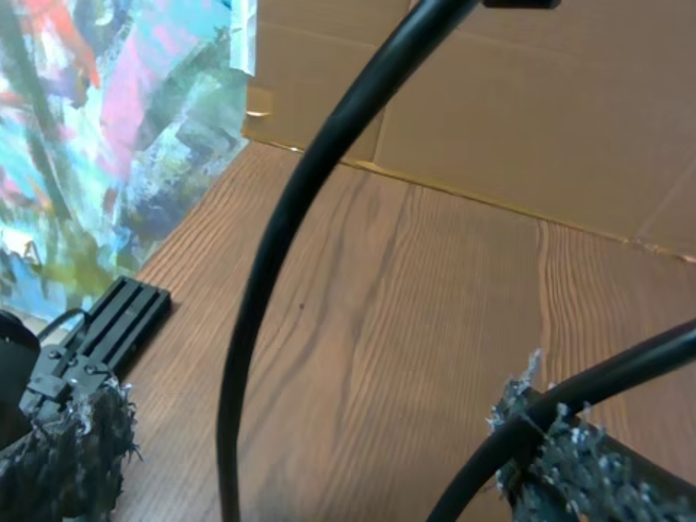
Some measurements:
* **camera range gap the spot at pixel 36,226 over the spot at pixel 112,192:** 148 mm
* **viewer distance to the spot at pixel 525,280:** 611 mm
* **estimated depth of the spot at pixel 411,268:** 593 mm
* **farther object (the spot at pixel 92,34 | the spot at pixel 622,318):** The spot at pixel 92,34
* **depth of the spot at pixel 173,90:** 756 mm
* **dist the spot at pixel 92,34 to the spot at pixel 525,280:** 766 mm
